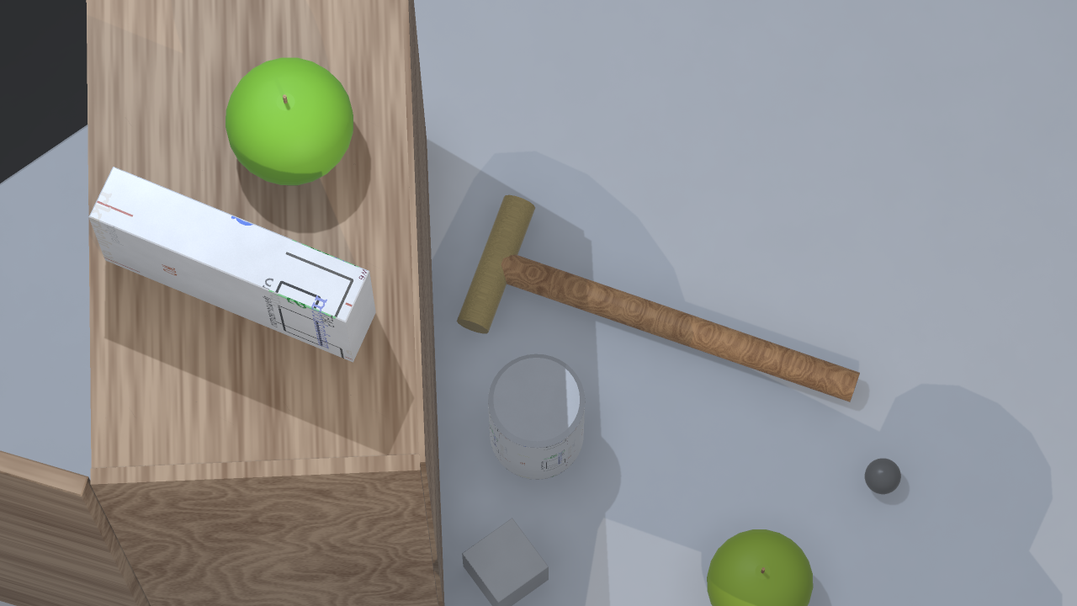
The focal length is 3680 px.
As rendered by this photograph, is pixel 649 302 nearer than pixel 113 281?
No

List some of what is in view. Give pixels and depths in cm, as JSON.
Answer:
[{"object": "hammer", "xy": [628, 310], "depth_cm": 291.3}, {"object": "box", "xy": [233, 263], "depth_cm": 231.9}]

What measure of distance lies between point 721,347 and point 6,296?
1.878 feet

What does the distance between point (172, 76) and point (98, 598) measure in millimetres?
466

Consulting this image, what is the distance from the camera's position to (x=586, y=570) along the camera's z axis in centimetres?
287.8

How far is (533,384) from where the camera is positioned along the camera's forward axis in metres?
2.807

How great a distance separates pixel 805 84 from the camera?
299.3 cm

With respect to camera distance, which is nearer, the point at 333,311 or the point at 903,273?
the point at 333,311

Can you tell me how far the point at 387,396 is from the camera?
2392 millimetres

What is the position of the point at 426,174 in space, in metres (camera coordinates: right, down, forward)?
(-0.088, -0.100, 2.876)

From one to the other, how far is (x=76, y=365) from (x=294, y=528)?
465mm

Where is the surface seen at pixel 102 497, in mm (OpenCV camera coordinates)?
(-286, 128, 2411)

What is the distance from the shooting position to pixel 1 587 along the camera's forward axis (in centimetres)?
280.8

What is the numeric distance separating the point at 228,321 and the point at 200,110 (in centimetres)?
14.7

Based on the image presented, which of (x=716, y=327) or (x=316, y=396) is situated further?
(x=716, y=327)

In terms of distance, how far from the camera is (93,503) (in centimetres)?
242.2

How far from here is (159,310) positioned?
2.409 meters

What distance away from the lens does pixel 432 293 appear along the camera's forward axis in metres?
2.912
